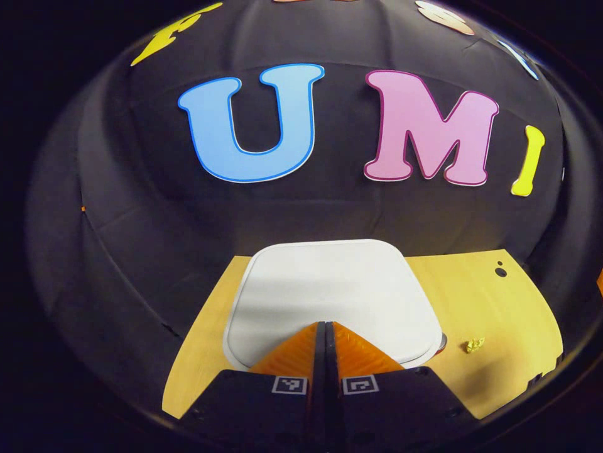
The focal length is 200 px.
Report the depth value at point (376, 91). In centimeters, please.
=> The depth is 31.3 centimeters.
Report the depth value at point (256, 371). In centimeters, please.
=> The depth is 7.9 centimeters.
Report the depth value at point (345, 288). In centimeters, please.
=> The depth is 20.1 centimeters.
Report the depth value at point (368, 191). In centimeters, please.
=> The depth is 47.1 centimeters.
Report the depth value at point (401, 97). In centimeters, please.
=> The depth is 30.8 centimeters.
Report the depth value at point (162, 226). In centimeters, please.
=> The depth is 58.3 centimeters.
